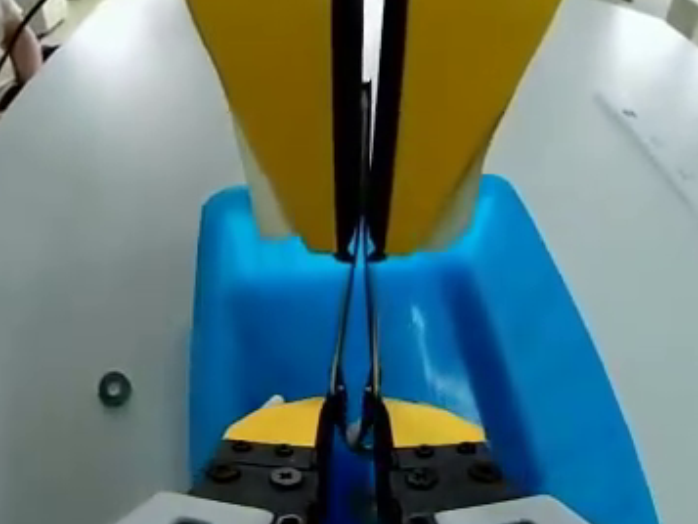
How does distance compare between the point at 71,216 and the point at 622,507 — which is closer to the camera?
the point at 622,507

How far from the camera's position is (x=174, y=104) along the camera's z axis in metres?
0.27

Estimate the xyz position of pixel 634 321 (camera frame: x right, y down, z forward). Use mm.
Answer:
(148, 36, 178)

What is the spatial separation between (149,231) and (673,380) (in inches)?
11.09

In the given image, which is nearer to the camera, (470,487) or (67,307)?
(470,487)

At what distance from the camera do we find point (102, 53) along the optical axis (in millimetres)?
336

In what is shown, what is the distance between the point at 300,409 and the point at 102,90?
0.33 meters

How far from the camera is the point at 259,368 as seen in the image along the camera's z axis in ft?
0.52

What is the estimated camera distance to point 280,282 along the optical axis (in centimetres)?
17.7

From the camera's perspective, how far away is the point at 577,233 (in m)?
0.21

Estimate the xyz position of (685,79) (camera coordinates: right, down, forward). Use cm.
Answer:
(49.9, -25.2, 41.4)

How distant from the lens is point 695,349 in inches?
6.53

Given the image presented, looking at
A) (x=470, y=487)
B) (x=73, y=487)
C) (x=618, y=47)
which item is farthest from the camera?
(x=618, y=47)

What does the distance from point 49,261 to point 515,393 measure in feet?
0.77

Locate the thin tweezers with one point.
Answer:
(376, 358)

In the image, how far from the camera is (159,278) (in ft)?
0.60

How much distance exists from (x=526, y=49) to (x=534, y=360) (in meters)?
0.13

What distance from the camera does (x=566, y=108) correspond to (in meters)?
0.30
